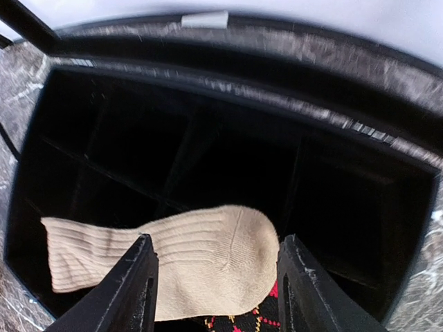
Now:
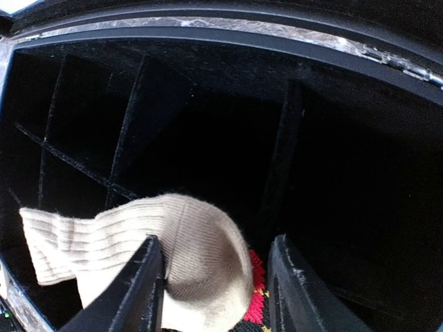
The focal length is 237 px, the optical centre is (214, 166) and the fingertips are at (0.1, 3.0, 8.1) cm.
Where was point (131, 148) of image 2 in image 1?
[180, 171]
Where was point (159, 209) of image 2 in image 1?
[218, 215]
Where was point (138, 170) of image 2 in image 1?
[182, 189]
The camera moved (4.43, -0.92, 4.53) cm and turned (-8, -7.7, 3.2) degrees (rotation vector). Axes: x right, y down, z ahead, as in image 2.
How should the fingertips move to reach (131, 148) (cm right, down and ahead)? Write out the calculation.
Same point in image 1: (180, 171)
Lens distortion: small
Corrected for the turn = (180, 171) rotated by (8, 7.7, -3.2) degrees = (211, 139)
Disparity in x = 211 - 131 = 80 px
Pixels from centre = 211 - 214 = -3 px
Depth = (focal length * move right - pixels from centre * move ahead) / disparity = (237 * 4.43 - (-3) * 4.53) / 80 = (1049.91 - (-13.59)) / 80 = 1063.5 / 80 = 13.3 cm
Right of the camera ~ -4.8 cm
Down from the camera ~ -1.1 cm
Offset = (right, down, depth) - fingertips = (-4.8, -1.1, 13.3) - (0.1, 3.0, 8.1) = (-4.9, -4.1, 5.2) cm
Would the fingertips close on that exact spot? no
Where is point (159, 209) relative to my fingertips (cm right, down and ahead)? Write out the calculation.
Same point in image 1: (218, 215)
Lens distortion: small
Corrected for the turn = (218, 215) rotated by (8, 7.7, -3.2) degrees = (252, 180)
Disparity in x = 252 - 159 = 93 px
Pixels from centre = 252 - 214 = 38 px
Depth = (focal length * move right - pixels from centre * move ahead) / disparity = (237 * 4.43 - 38 * 4.53) / 93 = (1049.91 - 172.14) / 93 = 877.77 / 93 = 9.4 cm
Right of the camera = (x - centre x) * depth / focal length = (159 - 214) * 9.4 / 237 = -2.2 cm
Down from the camera = (y - centre y) * depth / focal length = (209 - 166) * 9.4 / 237 = 1.7 cm
Offset = (right, down, depth) - fingertips = (-2.2, 1.7, 9.4) - (0.1, 3.0, 8.1) = (-2.3, -1.3, 1.3) cm
Would the fingertips close on that exact spot? no
